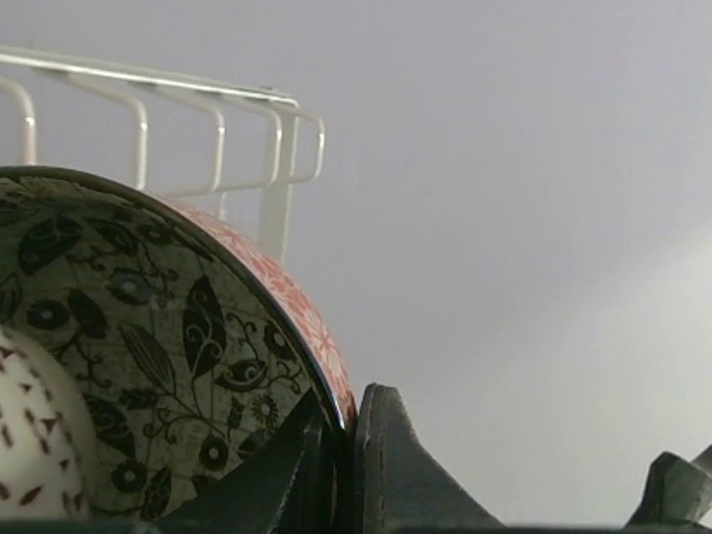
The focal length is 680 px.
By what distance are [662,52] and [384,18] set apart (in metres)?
0.272

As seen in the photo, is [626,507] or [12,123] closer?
[12,123]

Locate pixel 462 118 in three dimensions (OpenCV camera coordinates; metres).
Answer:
(0.092, -0.127, 0.590)

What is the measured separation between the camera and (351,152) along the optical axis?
56.9 cm

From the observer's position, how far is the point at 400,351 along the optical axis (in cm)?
60.2

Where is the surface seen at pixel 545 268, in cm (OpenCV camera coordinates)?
(17.7, 0.2, 63.0)

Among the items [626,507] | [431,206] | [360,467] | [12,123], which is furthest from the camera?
[626,507]

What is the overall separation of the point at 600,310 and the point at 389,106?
28.5 cm

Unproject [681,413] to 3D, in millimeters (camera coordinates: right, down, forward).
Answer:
(346, 156, 695)

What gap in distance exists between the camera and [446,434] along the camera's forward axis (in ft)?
2.051

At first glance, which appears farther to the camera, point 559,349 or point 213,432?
point 559,349

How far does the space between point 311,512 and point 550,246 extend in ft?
1.909

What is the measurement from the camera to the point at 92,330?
0.175 m

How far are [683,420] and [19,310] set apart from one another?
0.699 m

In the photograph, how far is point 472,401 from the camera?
0.628 metres

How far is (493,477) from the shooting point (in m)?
0.644

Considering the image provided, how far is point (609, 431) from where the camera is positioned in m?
0.673

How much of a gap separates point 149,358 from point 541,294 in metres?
0.510

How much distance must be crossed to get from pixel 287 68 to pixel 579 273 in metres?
0.326

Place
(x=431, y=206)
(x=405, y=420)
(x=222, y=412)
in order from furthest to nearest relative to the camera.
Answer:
(x=431, y=206) > (x=222, y=412) > (x=405, y=420)

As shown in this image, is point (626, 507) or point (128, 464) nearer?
point (128, 464)

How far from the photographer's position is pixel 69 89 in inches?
19.87

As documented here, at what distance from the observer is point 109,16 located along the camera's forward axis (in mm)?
504
